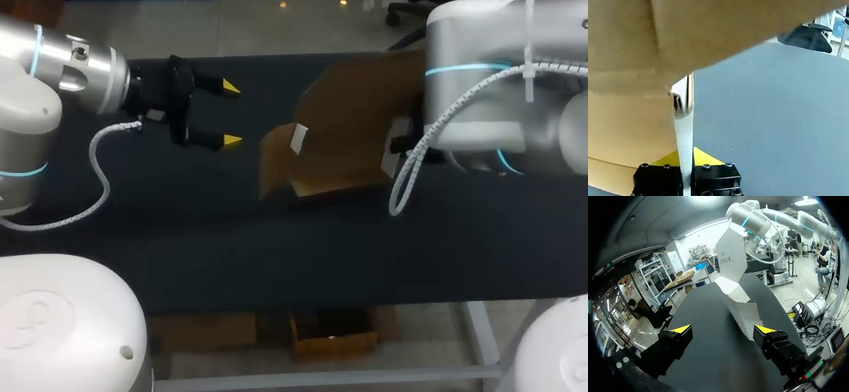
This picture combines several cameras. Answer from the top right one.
(1) Estimate the distance between the camera and the spot at pixel [792, 186].
A: 174 mm B: 93 mm
Solution: A
(2) Estimate the distance between the camera and the spot at pixel [739, 131].
A: 243 mm B: 506 mm C: 168 mm D: 350 mm
Solution: A
(3) Estimate the distance between the camera and the spot at pixel [799, 146].
A: 35 mm B: 218 mm C: 64 mm D: 118 mm
Solution: B
(4) Estimate the distance between the camera and the spot at pixel [778, 124].
A: 249 mm B: 458 mm C: 135 mm D: 844 mm
Solution: A
(5) Estimate the distance between the camera and the spot at pixel [771, 121].
A: 157 mm B: 254 mm
Solution: B
(6) Estimate the distance between the camera and the spot at pixel [699, 88].
A: 166 mm B: 317 mm C: 87 mm
Solution: B
(7) Taking 600 mm as the threshold, is the spot at pixel [803, 60] beyond it from the camera?
A: No B: Yes
Solution: A
